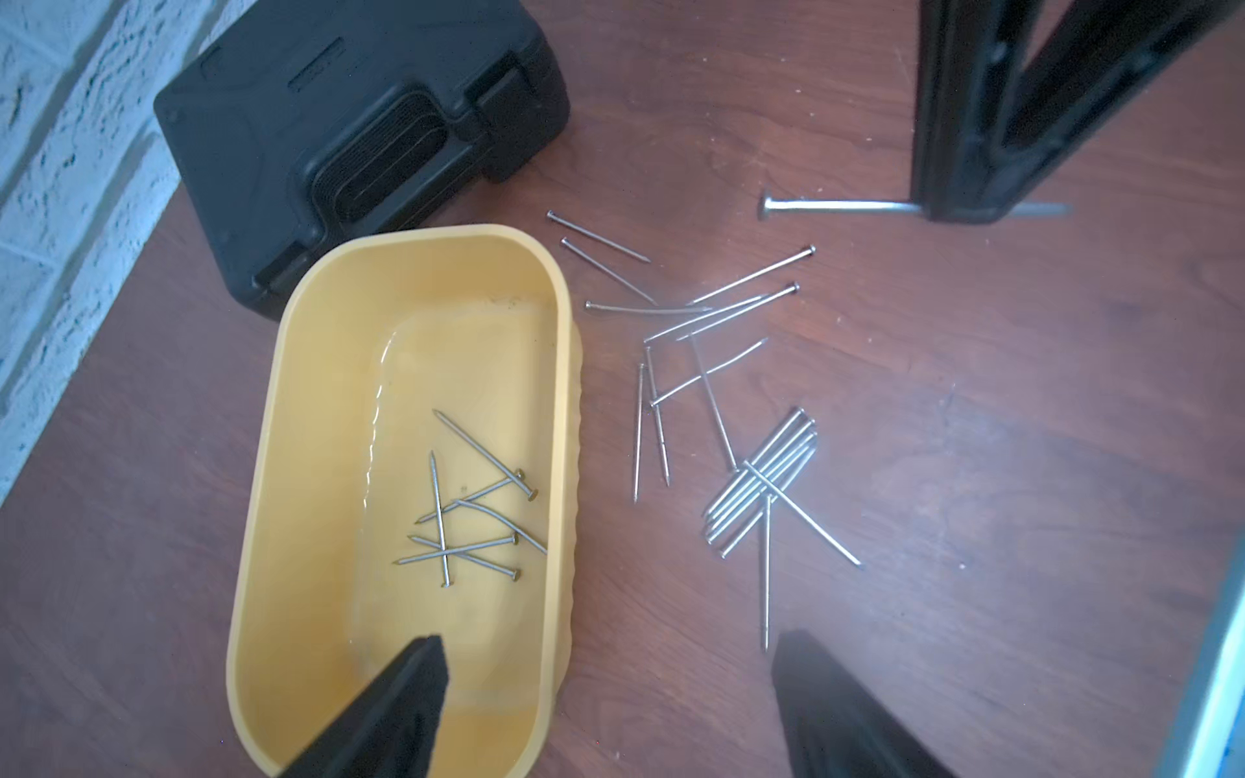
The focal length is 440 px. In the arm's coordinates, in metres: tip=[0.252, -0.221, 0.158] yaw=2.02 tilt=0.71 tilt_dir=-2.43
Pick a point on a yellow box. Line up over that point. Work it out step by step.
Yellow box: pixel (283, 472)
Going straight down, the gripper lands at: (673, 561)
Gap right in the picture ≈ -0.195 m
Gap up in the picture ≈ 0.045 m
Picture right, in the arm's axes = (cos(yaw), sin(yaw)) = (cos(2.02), sin(2.02)) = (-0.434, 0.901)
Picture up, in the arm's axes = (-sin(yaw), cos(yaw)) = (-0.901, -0.434)
Move = gap right × picture right + gap up × picture up = -0.195 × (-0.434, 0.901) + 0.045 × (-0.901, -0.434) = (0.044, -0.195) m
New position = tip + move = (0.252, -0.221) + (0.044, -0.195) = (0.296, -0.416) m
Distance to move = √(0.044² + (-0.195)²) = 0.200 m
Lined up to begin with (within 0.02 m)? 0.200 ≥ 0.02, so no
